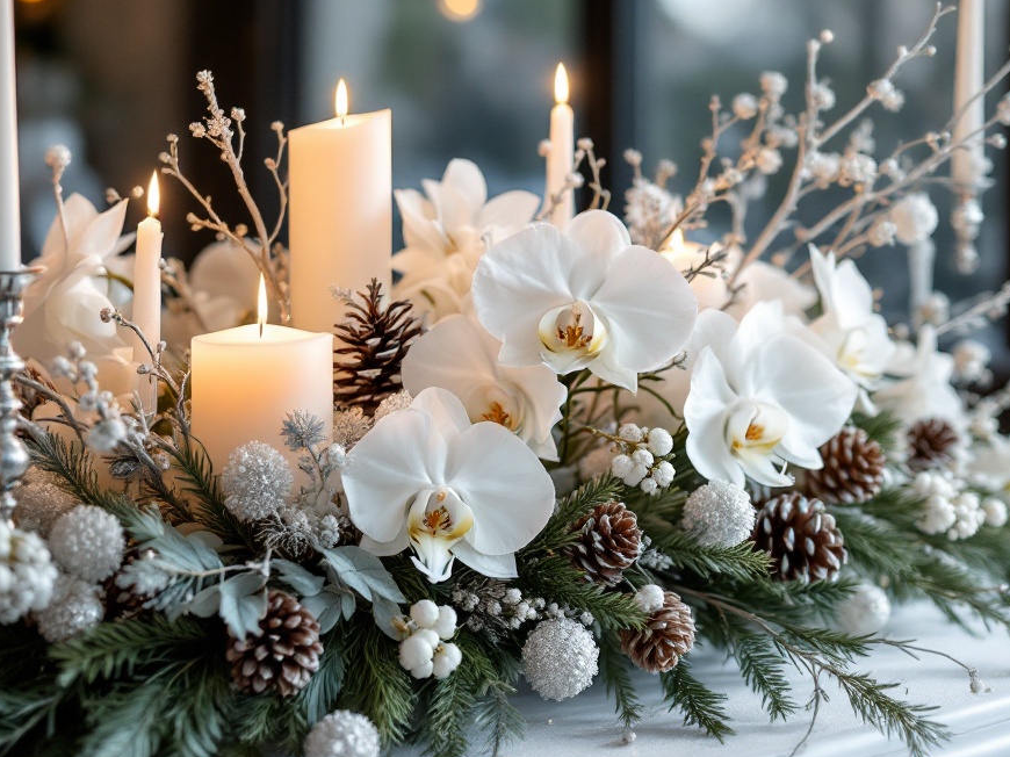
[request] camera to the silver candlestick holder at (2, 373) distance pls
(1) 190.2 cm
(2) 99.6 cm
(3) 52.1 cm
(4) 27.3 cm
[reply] 2
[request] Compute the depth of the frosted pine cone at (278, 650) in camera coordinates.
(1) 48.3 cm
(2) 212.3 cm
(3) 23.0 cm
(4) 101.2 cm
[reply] 4
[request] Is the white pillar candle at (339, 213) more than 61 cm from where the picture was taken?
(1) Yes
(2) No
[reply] 1
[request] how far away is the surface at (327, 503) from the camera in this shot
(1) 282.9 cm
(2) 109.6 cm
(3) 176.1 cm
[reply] 2
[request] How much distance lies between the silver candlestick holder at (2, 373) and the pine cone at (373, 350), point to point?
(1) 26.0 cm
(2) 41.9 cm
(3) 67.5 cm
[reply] 1
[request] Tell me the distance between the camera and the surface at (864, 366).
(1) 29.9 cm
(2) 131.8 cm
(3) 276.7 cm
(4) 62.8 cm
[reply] 2
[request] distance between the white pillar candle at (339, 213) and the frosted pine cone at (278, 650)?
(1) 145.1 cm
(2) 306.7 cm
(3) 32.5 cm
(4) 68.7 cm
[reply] 3
